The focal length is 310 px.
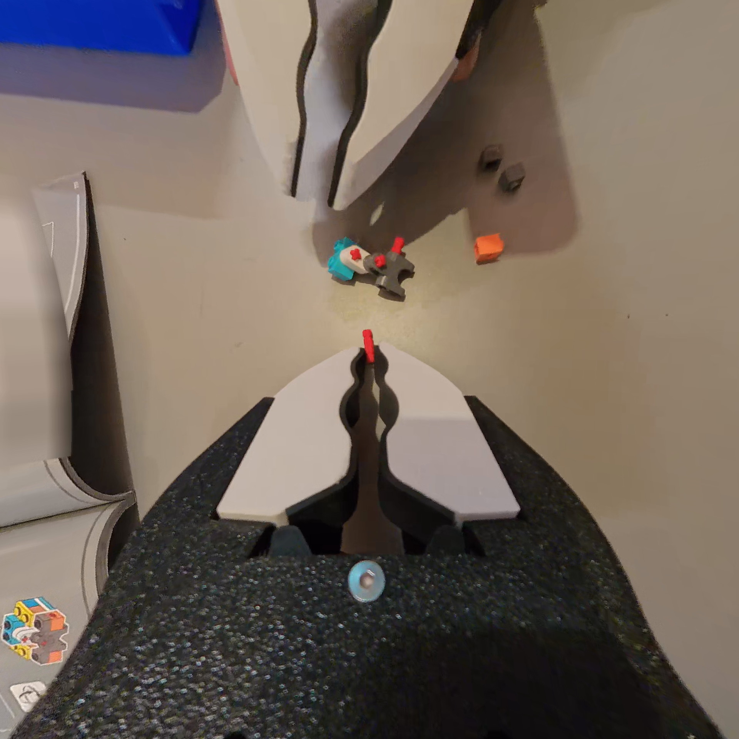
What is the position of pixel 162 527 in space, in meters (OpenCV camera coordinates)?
(-0.041, 0.031, 0.061)

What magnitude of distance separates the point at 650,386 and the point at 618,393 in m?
0.01

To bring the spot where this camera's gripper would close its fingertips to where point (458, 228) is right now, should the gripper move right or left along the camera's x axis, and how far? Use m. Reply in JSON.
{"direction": "right", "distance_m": 0.043}

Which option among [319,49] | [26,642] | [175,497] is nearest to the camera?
[175,497]

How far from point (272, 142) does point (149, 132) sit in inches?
4.99

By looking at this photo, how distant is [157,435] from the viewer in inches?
6.10

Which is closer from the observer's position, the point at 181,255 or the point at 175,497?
the point at 175,497

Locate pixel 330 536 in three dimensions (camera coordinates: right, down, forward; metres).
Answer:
(-0.018, 0.076, 0.141)

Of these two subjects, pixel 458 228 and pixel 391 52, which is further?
pixel 458 228

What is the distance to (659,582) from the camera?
0.415 ft

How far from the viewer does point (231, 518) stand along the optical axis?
0.207 ft

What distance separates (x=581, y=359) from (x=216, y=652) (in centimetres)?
15.4

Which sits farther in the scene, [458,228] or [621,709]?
[458,228]

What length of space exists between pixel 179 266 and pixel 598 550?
0.642ft

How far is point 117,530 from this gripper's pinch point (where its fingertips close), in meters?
0.15

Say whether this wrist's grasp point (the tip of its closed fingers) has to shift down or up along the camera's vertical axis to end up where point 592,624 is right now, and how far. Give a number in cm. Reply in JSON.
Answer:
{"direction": "down", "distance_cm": 4.9}

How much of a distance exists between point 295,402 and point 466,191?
12.9 cm

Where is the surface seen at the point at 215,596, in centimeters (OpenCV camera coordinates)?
(-2.4, 3.5, 4.8)

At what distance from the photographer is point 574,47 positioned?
14.6 cm

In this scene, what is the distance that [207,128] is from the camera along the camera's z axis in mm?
165

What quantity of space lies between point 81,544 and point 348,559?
0.493 ft

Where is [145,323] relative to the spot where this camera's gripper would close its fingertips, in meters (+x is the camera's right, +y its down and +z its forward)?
(-0.115, -0.014, 0.016)

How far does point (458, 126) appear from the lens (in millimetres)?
150

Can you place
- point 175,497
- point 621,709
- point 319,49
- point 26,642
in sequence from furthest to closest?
1. point 319,49
2. point 26,642
3. point 175,497
4. point 621,709

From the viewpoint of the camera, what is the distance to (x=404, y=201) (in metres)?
0.15

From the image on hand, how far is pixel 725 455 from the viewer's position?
127 mm

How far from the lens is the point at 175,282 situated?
6.31 inches
